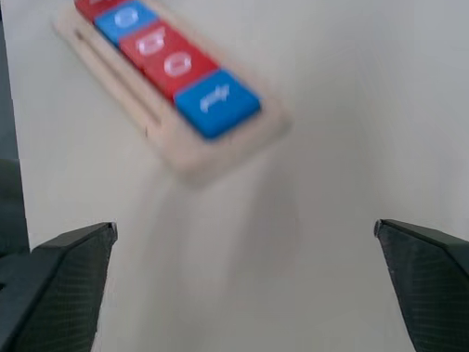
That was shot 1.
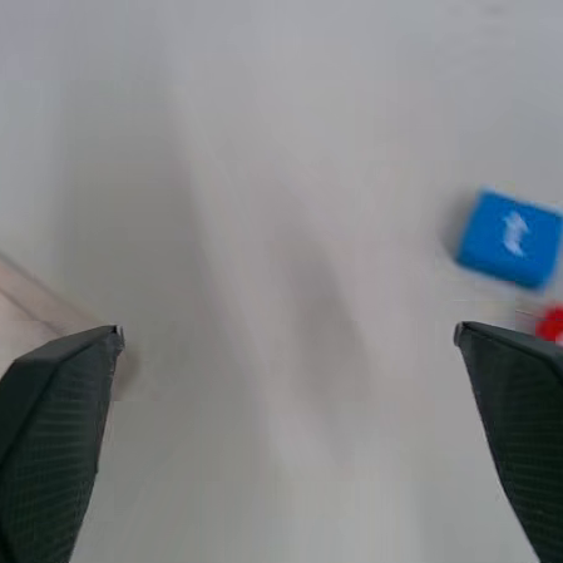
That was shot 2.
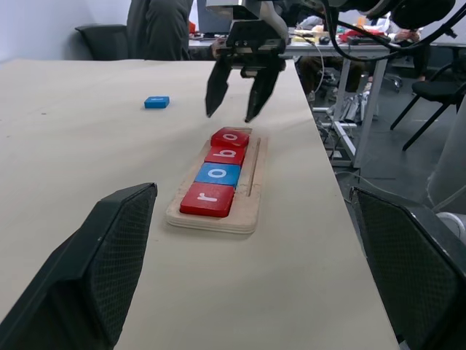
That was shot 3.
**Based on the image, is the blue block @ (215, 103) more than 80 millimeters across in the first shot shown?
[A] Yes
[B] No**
[B]

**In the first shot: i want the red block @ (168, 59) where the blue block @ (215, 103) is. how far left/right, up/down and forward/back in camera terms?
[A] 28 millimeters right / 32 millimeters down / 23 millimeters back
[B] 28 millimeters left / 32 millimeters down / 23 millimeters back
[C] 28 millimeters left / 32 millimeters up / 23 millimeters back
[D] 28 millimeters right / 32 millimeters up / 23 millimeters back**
[A]

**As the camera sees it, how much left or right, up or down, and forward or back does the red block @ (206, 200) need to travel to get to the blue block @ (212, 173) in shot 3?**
2 millimeters right / 18 millimeters up / 30 millimeters forward

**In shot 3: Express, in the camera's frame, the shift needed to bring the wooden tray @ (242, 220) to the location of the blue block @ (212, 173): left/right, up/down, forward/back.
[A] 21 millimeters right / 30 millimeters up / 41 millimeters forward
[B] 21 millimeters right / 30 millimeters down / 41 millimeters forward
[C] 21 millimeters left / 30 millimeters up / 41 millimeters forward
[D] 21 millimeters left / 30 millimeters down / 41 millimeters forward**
[C]

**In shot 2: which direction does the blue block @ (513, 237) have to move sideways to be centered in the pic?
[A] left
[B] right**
[A]

